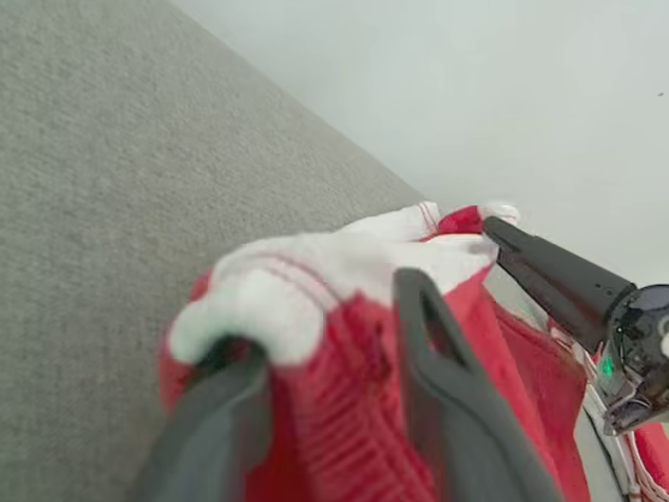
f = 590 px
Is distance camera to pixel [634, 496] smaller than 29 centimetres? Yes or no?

No

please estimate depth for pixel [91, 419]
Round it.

~12 centimetres

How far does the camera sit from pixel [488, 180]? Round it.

~70 centimetres

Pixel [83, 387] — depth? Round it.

~12 centimetres

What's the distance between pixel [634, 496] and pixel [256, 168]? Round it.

~37 centimetres

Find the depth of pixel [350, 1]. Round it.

~46 centimetres

